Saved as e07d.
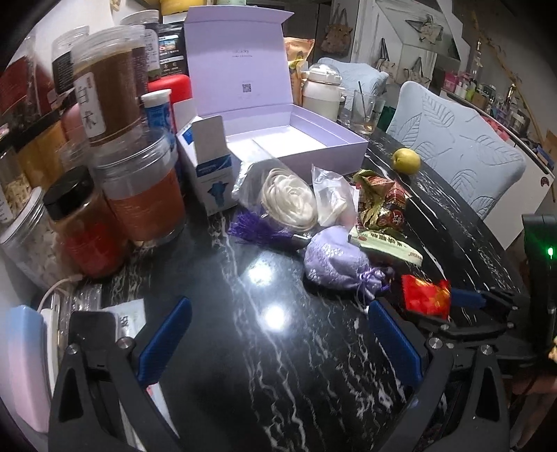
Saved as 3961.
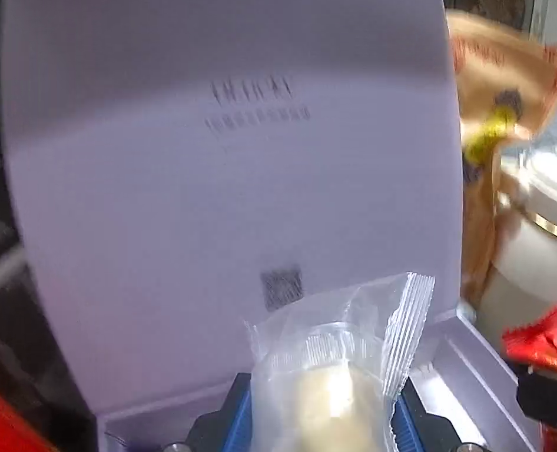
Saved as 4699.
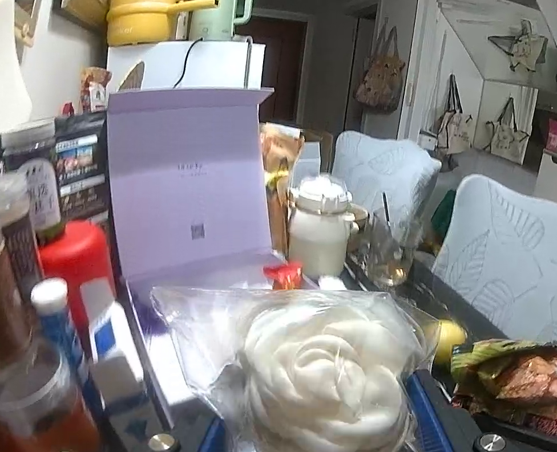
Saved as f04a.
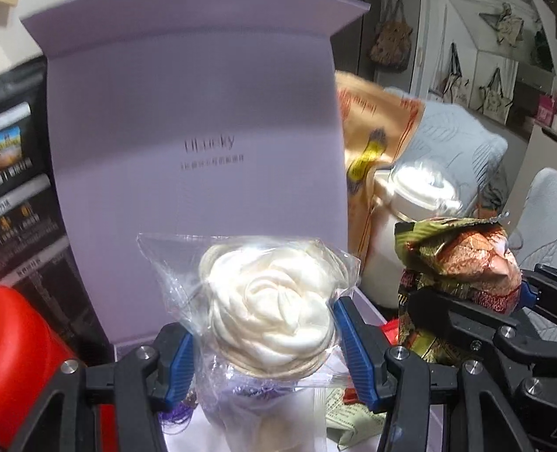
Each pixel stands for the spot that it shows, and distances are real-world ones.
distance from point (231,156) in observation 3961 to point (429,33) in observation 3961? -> About 12.3 cm.
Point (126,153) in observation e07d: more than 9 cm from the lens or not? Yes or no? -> yes
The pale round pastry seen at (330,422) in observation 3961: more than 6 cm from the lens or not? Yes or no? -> yes
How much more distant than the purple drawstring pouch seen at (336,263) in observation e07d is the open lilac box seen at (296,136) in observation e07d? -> 23.7 cm more distance.
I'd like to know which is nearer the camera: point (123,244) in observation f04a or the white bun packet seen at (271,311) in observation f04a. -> The white bun packet seen at (271,311) in observation f04a is in front.
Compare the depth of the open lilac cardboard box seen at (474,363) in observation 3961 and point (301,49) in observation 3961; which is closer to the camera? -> Point (301,49) in observation 3961 is in front.
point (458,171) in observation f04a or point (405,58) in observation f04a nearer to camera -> Point (458,171) in observation f04a sits closer.
